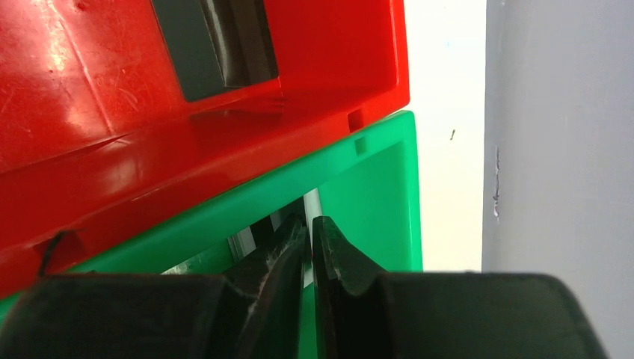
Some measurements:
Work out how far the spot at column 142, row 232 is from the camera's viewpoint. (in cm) Around 7.6 centimetres.
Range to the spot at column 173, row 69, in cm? It's roughly 14.0 centimetres from the lens.
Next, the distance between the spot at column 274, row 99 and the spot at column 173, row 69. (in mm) ~46 millimetres
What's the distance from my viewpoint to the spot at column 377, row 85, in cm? It's roughly 13.1 centimetres from the lens.
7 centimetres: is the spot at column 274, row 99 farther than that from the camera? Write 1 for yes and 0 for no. 1
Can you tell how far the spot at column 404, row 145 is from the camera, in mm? Close to 133 millimetres.
